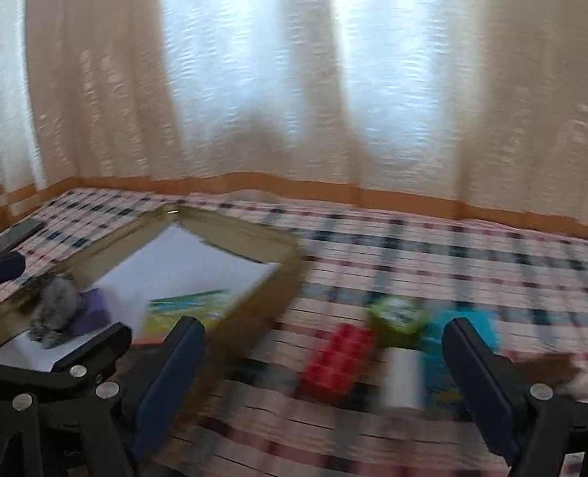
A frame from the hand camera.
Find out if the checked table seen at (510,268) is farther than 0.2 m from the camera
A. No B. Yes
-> B
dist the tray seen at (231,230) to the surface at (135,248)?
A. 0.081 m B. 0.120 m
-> B
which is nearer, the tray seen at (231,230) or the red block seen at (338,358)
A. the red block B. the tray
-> A
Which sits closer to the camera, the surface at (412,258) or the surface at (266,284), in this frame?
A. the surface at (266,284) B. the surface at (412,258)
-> A
